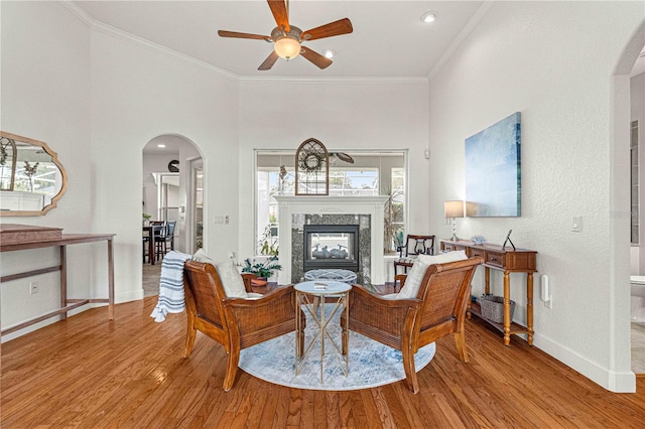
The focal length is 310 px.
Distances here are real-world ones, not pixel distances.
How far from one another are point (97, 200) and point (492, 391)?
4638 millimetres

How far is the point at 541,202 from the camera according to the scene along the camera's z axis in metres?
2.71

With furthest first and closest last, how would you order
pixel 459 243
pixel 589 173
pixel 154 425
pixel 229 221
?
pixel 229 221 → pixel 459 243 → pixel 589 173 → pixel 154 425

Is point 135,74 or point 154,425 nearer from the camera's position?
point 154,425

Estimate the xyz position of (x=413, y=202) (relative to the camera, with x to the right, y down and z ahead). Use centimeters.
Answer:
(159, -20, 544)

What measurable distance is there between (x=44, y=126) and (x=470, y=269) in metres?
4.33

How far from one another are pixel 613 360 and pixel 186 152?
6935 mm

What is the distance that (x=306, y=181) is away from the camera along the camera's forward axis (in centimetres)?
542

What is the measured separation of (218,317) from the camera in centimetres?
227

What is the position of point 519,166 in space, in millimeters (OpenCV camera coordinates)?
(1866, -453, 2961)

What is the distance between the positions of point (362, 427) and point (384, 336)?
2.13ft

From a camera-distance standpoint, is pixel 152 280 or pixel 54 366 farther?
pixel 152 280

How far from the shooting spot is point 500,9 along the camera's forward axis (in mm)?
3246

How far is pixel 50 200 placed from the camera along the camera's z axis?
334 centimetres

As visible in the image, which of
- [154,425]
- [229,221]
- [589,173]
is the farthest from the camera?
[229,221]

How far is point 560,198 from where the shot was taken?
2.49 meters

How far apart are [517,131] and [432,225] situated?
249 centimetres

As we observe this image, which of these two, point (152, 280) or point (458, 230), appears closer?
point (458, 230)

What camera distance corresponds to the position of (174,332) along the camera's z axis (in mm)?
3129

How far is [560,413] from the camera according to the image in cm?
184

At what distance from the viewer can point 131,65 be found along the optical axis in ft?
13.9

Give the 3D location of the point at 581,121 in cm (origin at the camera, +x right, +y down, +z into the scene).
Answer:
(191, -69, 230)

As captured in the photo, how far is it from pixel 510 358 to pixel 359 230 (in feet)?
9.61
